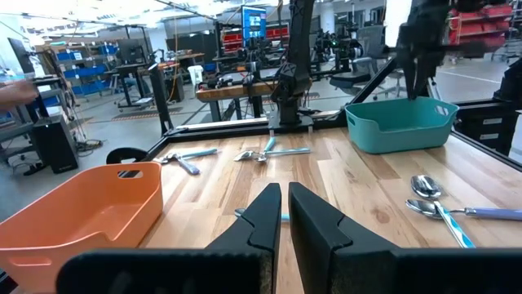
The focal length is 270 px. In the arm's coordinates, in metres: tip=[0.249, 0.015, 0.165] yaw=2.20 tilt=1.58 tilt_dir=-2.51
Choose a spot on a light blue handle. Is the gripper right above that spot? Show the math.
Light blue handle: pixel (462, 239)
Spot straight below the gripper: below the picture
Gap right in the picture ≈ 0.197 m
Gap up in the picture ≈ 0.151 m
Picture right, in the arm's axes = (cos(yaw), sin(yaw)) = (cos(2.20), sin(2.20)) = (-0.589, 0.808)
Picture up, in the arm's axes = (-sin(yaw), cos(yaw)) = (-0.808, -0.589)
Move = gap right * picture right + gap up * picture up = 0.197 * (-0.589, 0.808) + 0.151 * (-0.808, -0.589) = (-0.238, 0.070) m
Goal = tip + move = (0.249, 0.015) + (-0.238, 0.070) = (0.011, 0.085) m
Length of the move = sqrt((-0.238)^2 + 0.070^2) = 0.248 m
Lined up (within 0.02 m)? 0.248 >= 0.02, so no
